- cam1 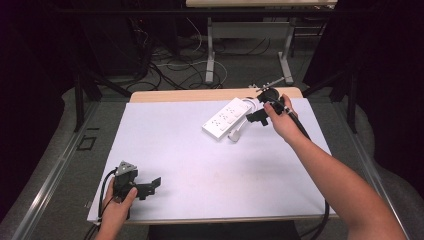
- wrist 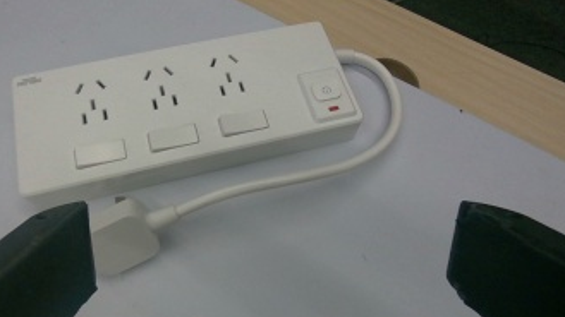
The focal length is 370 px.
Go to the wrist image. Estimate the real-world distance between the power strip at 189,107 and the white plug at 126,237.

9.1 cm

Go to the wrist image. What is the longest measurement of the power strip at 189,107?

21.0 cm

